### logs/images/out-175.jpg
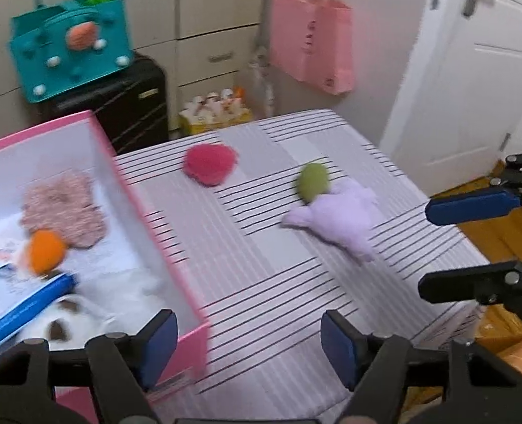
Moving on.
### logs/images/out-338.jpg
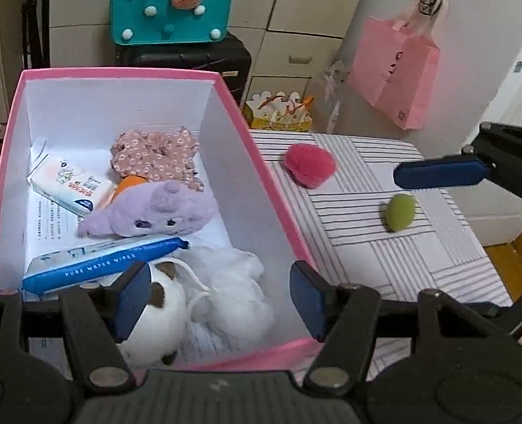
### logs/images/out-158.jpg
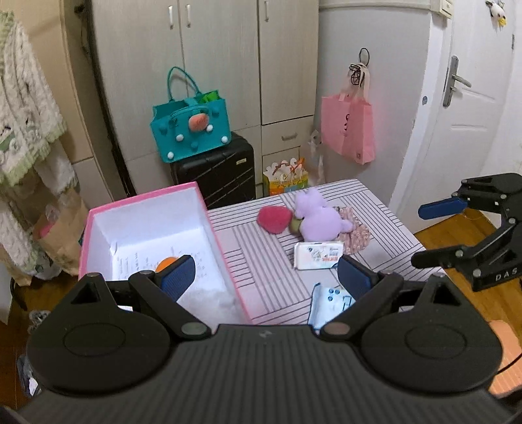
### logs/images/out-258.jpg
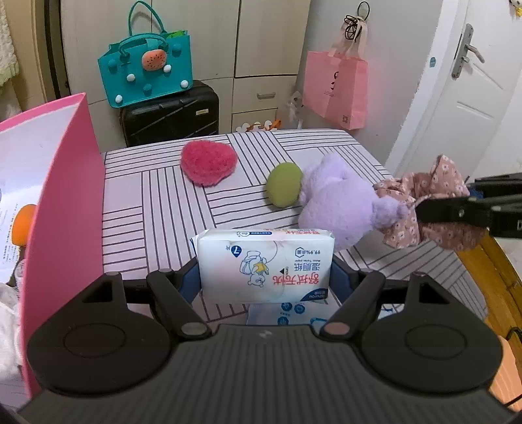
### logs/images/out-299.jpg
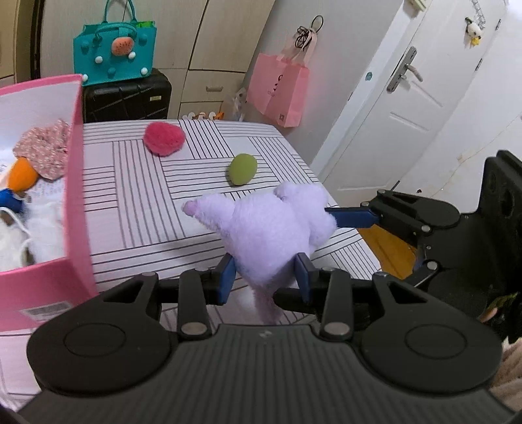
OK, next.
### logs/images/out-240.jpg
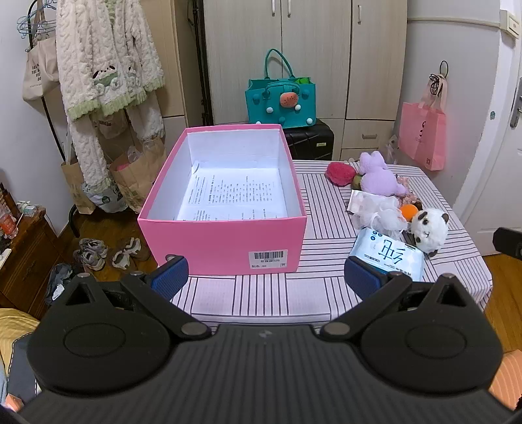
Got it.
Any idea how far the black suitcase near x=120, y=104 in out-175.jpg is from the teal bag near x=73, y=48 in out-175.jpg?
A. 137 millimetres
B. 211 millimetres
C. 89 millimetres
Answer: B
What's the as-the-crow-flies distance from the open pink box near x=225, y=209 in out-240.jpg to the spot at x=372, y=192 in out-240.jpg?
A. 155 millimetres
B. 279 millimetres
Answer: B
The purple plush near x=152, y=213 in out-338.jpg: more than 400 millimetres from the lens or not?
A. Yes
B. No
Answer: B
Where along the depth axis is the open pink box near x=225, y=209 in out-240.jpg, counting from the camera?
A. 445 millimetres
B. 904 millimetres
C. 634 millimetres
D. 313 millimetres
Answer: A
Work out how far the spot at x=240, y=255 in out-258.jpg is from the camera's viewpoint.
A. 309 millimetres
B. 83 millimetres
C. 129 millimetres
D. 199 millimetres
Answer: C
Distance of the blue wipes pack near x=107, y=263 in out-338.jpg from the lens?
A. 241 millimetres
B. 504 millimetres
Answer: A
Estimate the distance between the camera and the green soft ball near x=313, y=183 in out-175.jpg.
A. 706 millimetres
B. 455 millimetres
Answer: B
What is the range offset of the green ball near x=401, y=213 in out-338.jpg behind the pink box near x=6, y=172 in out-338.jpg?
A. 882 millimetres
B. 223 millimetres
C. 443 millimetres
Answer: B
